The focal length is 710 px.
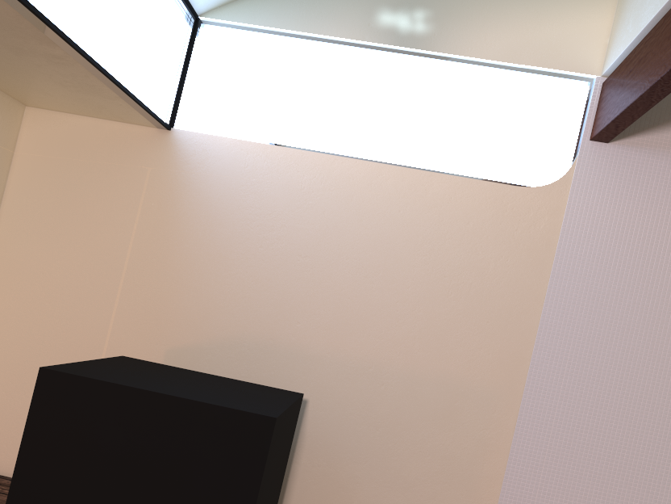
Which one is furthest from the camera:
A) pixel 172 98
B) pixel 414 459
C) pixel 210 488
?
pixel 172 98

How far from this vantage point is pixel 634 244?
347 centimetres

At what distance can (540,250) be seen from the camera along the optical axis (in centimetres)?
350

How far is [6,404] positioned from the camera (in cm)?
361

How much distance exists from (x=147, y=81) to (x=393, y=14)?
4.23 feet

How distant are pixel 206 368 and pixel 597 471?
1.96m

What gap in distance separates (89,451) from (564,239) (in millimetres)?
2347

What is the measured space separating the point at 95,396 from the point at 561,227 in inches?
89.9

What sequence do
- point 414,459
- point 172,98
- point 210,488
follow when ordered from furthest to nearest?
1. point 172,98
2. point 414,459
3. point 210,488

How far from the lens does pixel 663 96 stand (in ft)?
9.26

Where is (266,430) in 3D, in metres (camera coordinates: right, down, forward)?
(-0.24, 0.61, 2.41)

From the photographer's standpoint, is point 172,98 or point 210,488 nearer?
point 210,488

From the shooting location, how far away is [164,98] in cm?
368

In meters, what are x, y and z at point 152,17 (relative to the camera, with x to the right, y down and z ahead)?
(-0.85, -1.08, 3.34)

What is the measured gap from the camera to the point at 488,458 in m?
3.43

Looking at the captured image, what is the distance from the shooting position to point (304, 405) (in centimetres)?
351

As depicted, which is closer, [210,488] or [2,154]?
[210,488]

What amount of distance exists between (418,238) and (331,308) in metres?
0.55

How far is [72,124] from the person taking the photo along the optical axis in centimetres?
376

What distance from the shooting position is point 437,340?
3.49 meters

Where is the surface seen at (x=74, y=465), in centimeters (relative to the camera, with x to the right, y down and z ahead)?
(-92, 75, 245)

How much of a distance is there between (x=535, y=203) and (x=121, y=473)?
2.27m
